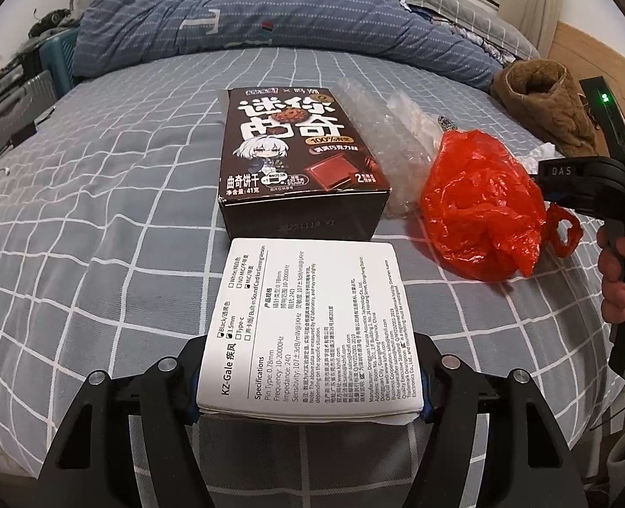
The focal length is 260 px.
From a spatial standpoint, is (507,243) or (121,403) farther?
(507,243)

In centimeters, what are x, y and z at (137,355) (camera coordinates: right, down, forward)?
(-8.5, 5.0, 10.0)

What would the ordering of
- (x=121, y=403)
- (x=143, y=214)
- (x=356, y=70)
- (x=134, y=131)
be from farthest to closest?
(x=356, y=70)
(x=134, y=131)
(x=143, y=214)
(x=121, y=403)

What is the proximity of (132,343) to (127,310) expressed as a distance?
19 mm

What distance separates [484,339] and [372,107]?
18.0cm

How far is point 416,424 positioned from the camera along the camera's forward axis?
0.312 feet

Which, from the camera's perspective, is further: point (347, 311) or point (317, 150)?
point (317, 150)

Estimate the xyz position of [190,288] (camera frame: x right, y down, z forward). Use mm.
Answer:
(-65, 19, 128)

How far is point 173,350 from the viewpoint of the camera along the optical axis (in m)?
0.106

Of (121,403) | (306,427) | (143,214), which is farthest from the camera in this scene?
(143,214)

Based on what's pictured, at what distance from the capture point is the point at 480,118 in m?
0.400

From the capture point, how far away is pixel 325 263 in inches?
3.70

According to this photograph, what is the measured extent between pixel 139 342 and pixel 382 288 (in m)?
0.116

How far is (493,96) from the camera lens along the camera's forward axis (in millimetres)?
575

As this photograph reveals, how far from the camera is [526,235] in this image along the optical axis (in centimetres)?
12.6

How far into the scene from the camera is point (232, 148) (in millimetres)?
137

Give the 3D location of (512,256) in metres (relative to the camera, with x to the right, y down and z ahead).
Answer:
(0.125, 0.002, 0.128)

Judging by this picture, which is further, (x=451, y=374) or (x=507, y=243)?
(x=507, y=243)

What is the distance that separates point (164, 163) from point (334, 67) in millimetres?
466

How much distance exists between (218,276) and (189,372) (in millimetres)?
72

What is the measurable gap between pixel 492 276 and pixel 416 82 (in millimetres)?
556

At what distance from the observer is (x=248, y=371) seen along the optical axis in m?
0.066

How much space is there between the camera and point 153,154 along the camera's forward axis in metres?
0.202
